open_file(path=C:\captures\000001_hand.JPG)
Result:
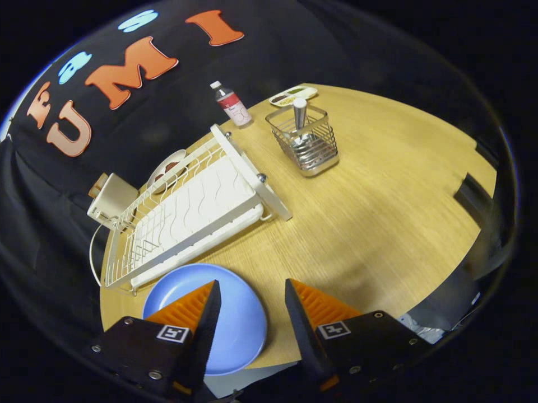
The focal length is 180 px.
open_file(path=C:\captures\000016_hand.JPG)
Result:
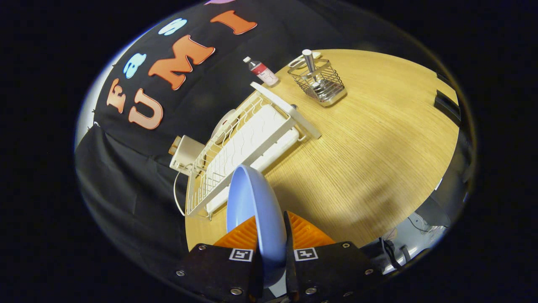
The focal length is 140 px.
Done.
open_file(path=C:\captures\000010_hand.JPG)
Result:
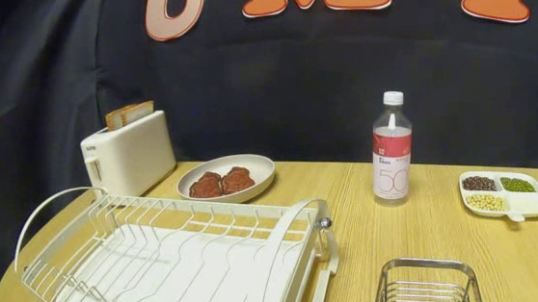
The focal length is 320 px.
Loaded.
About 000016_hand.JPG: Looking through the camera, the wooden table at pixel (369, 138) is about 162 millimetres away.
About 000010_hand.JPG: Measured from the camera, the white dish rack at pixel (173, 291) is 330 millimetres away.
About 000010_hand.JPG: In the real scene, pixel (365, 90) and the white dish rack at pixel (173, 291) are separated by 553 millimetres, point to point.
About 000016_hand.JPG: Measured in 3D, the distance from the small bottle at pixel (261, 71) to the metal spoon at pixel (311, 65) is 333 millimetres.
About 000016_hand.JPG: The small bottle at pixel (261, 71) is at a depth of 415 millimetres.
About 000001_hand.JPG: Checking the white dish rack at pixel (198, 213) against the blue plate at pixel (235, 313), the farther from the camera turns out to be the white dish rack.
